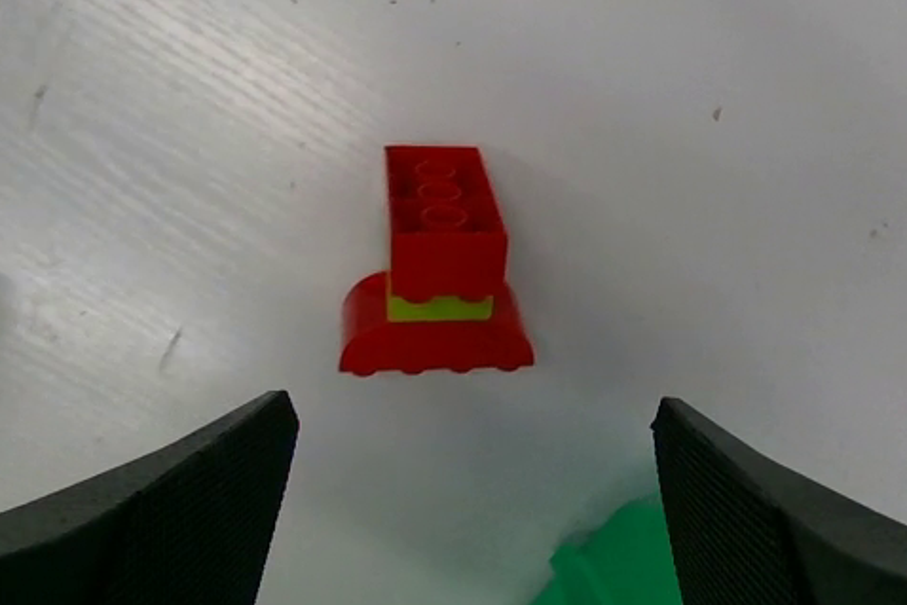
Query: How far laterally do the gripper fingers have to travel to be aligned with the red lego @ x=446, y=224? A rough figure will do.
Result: left 0.01 m
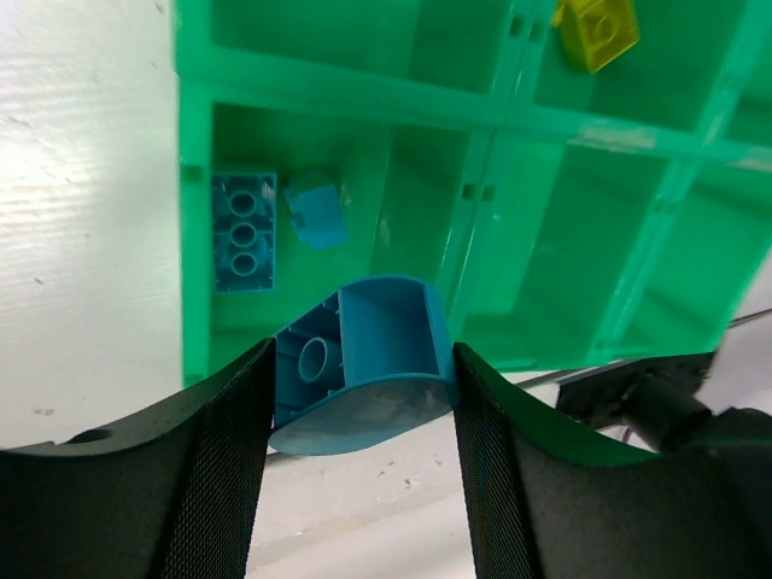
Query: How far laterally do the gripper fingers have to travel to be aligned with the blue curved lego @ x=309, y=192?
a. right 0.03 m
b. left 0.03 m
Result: b
